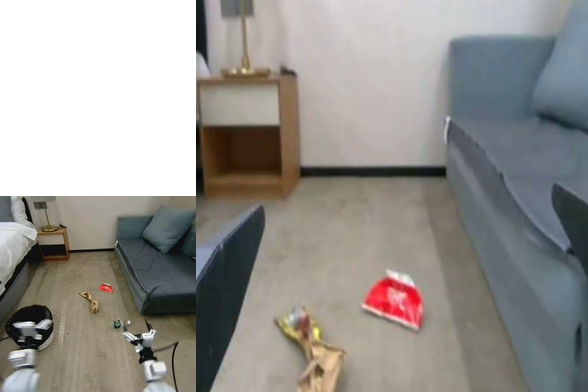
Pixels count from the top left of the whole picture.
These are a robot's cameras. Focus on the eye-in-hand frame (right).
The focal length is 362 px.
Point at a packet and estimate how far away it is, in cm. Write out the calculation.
Pixel: (394, 301)
Edge pixels: (370, 286), (422, 308)
Size in pixels = √((422 - 370)² + (308 - 286)²) = 56 px
Physical size ≈ 15.3 cm
Depth = focal length × physical size / size in pixels = 362 × 15.3 / 56 = 98.9 cm
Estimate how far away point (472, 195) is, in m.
1.130
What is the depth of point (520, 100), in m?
1.764
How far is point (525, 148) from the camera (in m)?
1.061
